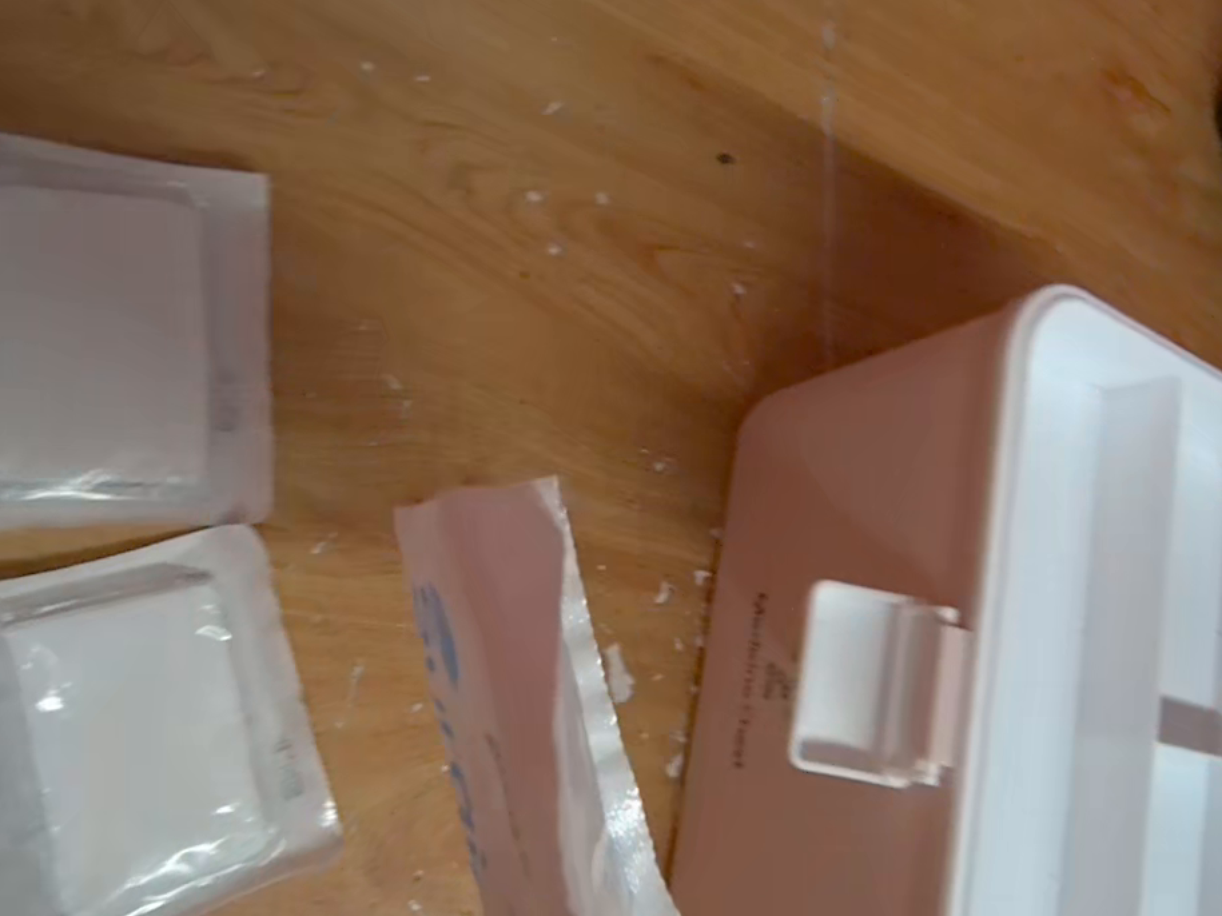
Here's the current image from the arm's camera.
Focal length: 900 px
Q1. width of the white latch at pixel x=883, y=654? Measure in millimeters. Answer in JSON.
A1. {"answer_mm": 39}

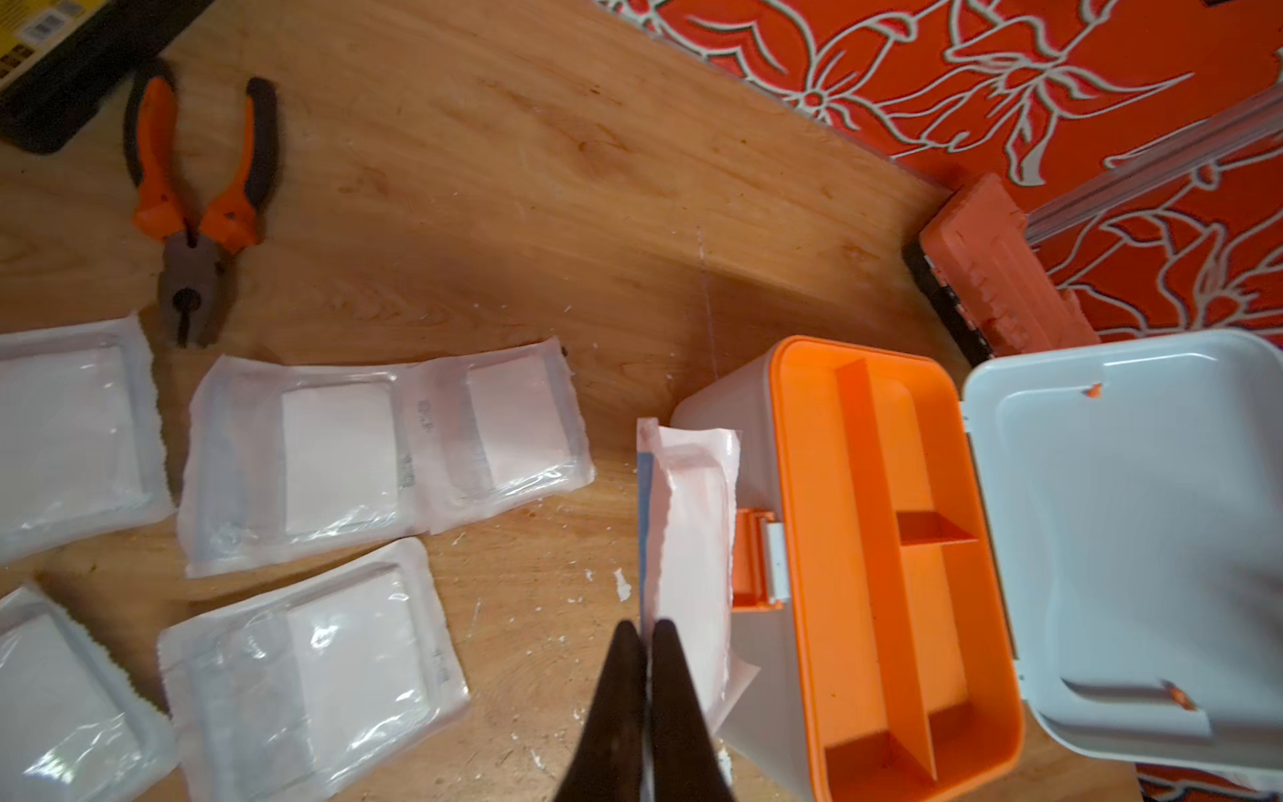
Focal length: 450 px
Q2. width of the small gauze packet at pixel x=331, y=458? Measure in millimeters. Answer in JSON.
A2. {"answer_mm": 95}

